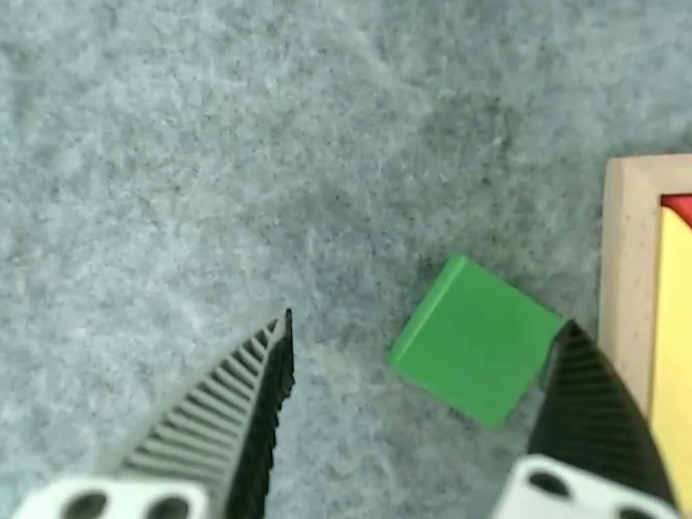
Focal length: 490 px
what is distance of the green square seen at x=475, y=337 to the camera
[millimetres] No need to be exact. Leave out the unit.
120
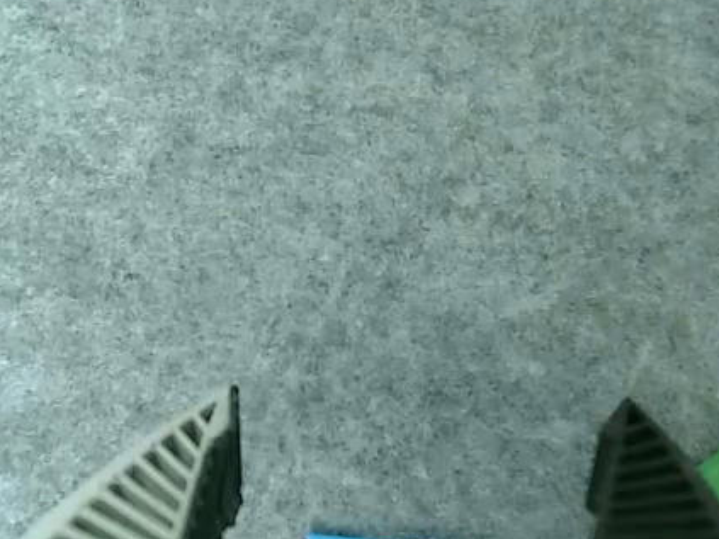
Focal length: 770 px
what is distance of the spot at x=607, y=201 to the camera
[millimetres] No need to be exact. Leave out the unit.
201
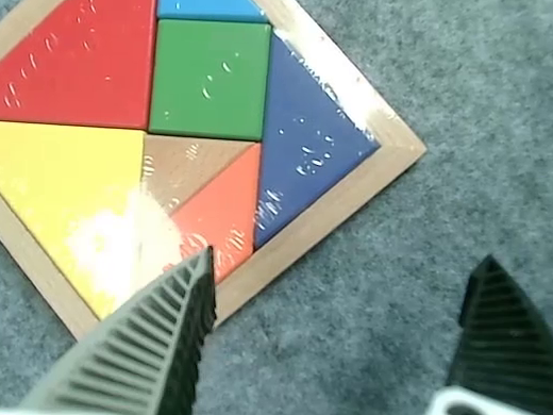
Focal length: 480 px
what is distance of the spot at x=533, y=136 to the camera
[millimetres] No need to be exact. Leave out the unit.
184
